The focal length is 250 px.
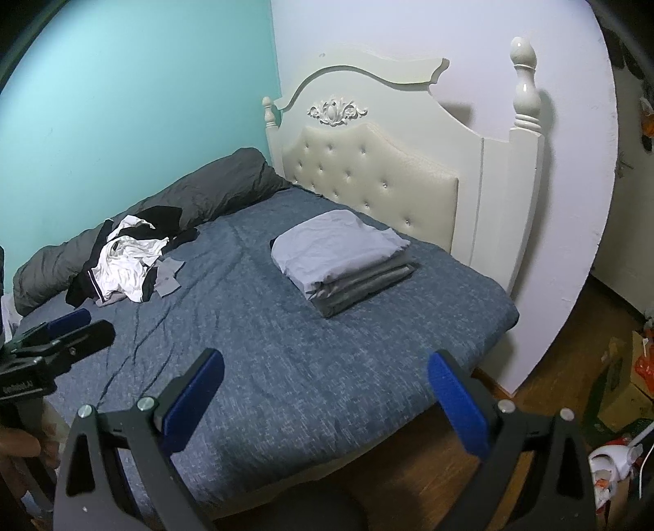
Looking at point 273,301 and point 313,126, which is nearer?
point 273,301

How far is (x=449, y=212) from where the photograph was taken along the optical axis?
23.15 inches

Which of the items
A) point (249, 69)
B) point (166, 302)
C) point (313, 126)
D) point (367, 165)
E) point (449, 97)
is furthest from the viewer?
point (249, 69)

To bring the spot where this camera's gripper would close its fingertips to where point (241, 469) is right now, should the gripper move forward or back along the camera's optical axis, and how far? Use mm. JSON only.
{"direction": "forward", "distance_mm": 141}

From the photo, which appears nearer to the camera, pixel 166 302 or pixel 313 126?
pixel 166 302

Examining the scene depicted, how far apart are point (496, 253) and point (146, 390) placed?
87.8 centimetres

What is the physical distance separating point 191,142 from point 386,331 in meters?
1.451

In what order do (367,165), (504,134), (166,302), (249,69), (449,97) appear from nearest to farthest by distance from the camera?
(504,134), (449,97), (166,302), (367,165), (249,69)

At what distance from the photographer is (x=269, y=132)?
1.378 meters

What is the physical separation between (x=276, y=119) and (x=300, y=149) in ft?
1.634

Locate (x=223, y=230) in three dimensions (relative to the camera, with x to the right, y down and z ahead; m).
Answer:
(-0.456, -0.202, 1.031)

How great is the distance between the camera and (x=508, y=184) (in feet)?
1.322

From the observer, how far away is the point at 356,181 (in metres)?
0.861

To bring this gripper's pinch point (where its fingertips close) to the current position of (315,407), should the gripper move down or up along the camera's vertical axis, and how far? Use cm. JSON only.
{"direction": "down", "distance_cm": 16.4}

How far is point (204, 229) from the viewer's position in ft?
3.537

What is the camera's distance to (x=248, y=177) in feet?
3.751

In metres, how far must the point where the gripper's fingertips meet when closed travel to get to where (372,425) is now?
0.284

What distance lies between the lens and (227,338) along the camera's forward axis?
0.515m

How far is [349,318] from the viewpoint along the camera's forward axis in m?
0.499

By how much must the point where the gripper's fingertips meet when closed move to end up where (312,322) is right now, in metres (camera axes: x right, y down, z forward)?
(-0.029, 0.058, 0.382)

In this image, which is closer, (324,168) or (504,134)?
(504,134)

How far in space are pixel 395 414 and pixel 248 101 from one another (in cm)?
168.5

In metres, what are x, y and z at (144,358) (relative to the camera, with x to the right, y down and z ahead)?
(-0.454, 0.205, 0.478)

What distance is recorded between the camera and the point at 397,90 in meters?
0.529

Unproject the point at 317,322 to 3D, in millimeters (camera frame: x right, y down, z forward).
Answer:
(-18, 95, 506)

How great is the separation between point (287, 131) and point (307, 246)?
916 millimetres

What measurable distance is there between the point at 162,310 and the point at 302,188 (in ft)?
2.974
